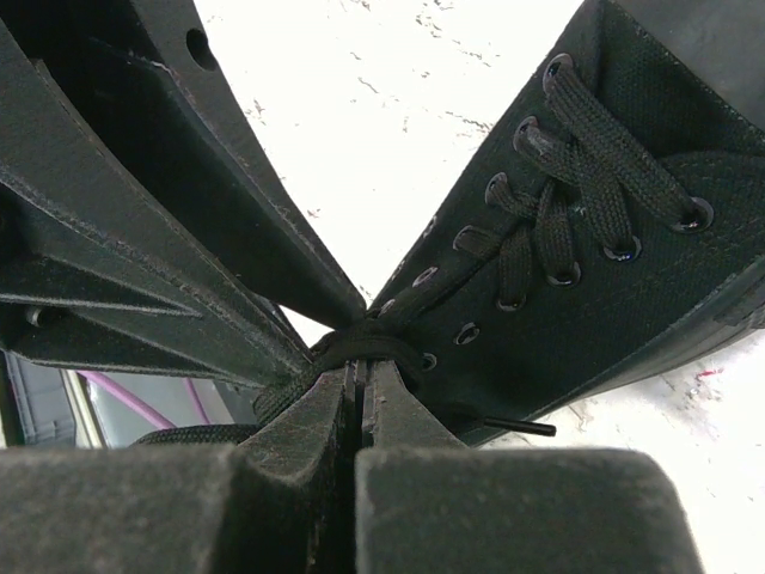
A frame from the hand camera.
Q1. Should the TCP slide left or right to align with the all-black low-cut shoe?
A1. right

Q2. At what distance from the camera does the all-black low-cut shoe appear in cm? Just the number.
A2. 11.2

